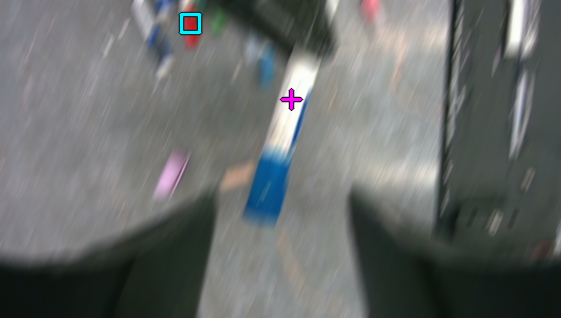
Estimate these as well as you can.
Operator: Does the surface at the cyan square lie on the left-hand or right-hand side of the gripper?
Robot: left
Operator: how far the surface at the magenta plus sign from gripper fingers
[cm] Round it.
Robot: 5
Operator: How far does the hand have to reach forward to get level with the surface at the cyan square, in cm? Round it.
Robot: 20
